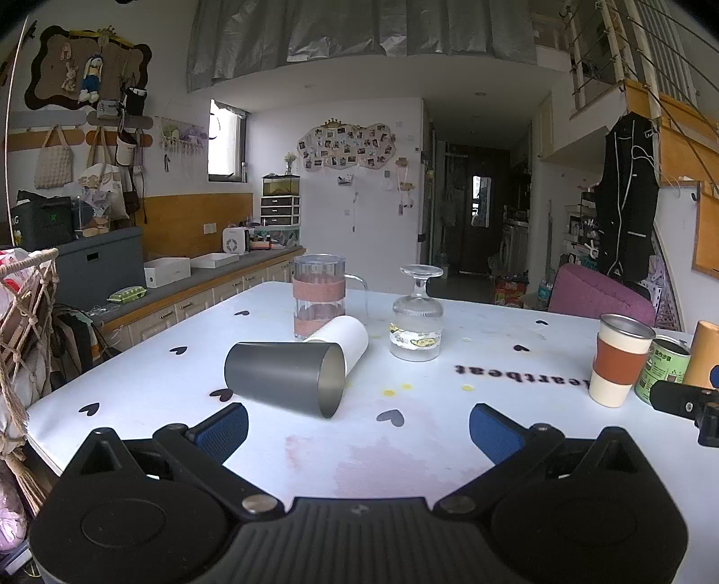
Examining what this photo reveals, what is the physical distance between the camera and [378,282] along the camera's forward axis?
303.9cm

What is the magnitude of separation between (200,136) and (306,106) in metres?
1.047

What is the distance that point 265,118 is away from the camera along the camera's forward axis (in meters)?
2.742

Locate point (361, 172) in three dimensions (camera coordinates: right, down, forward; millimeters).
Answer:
(17, -1367, 2730)

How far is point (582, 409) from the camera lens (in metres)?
0.327

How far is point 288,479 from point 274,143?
3.278 meters

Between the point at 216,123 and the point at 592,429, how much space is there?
321.3 centimetres

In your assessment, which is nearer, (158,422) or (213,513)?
(213,513)

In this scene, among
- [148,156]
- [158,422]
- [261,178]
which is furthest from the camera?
[261,178]

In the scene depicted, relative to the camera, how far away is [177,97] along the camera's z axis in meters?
1.800

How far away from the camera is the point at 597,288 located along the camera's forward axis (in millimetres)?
984

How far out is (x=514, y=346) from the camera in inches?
19.56

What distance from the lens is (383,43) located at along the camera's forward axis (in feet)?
4.876

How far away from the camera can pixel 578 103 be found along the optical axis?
48.96 inches

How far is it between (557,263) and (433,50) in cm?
181.7

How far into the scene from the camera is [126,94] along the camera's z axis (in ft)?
4.365

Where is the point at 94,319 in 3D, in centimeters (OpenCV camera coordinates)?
(-111.3, -3.5, 108.9)

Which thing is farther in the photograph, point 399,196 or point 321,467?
point 399,196

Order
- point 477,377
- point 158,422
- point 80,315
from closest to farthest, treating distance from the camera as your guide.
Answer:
1. point 158,422
2. point 477,377
3. point 80,315

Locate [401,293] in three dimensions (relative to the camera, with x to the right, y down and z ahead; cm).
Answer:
(37.7, -31.0, 300.7)

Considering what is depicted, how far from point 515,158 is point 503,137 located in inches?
18.82

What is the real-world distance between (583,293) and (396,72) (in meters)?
1.897

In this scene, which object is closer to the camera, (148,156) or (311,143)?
(148,156)
